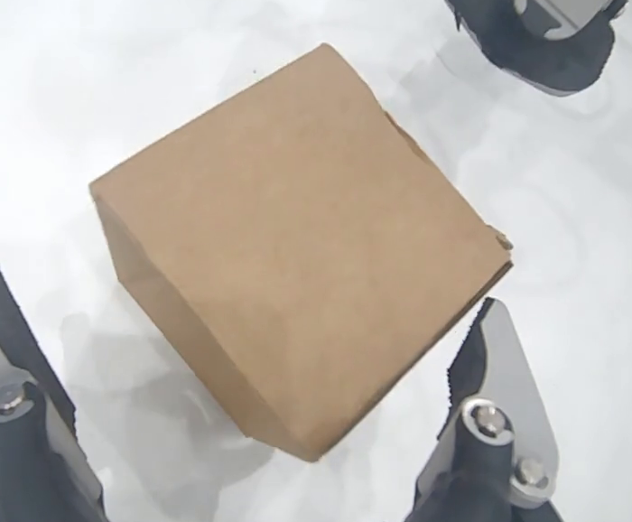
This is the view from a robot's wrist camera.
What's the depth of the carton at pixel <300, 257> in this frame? 10.2 centimeters.
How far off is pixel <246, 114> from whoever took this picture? 11.1 centimeters.
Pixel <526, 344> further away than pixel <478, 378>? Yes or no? Yes.
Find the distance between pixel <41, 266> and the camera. 15.3 centimeters.
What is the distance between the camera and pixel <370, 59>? 24.1 centimeters.
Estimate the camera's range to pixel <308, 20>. 23.5 centimeters.
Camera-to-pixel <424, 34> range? 26.1 centimeters.
